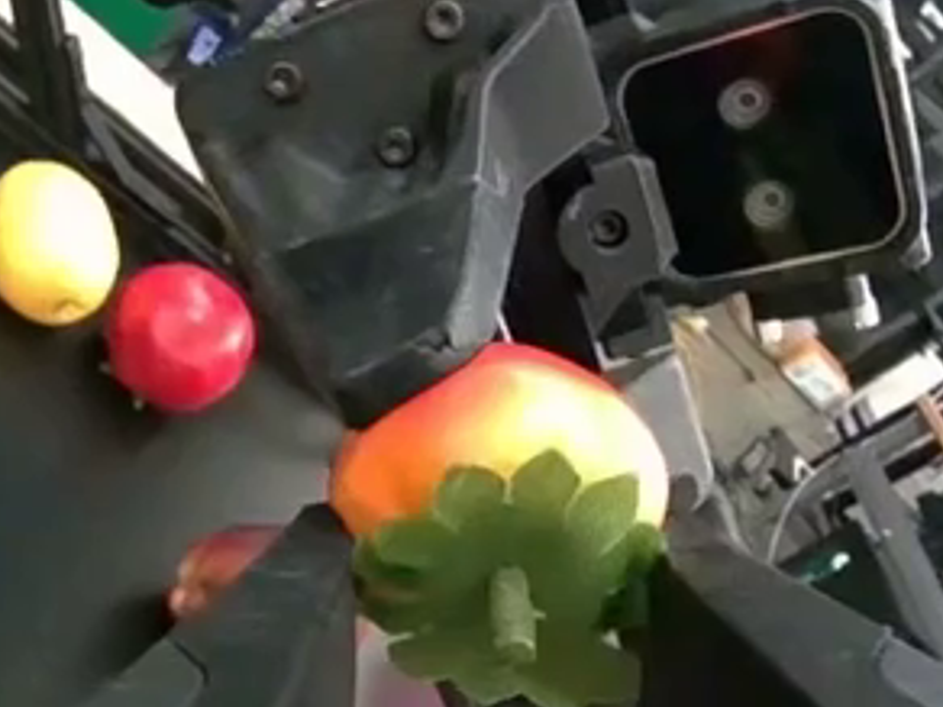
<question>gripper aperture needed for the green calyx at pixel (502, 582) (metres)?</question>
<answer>0.026 m.</answer>
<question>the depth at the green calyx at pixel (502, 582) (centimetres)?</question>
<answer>9.3 cm.</answer>
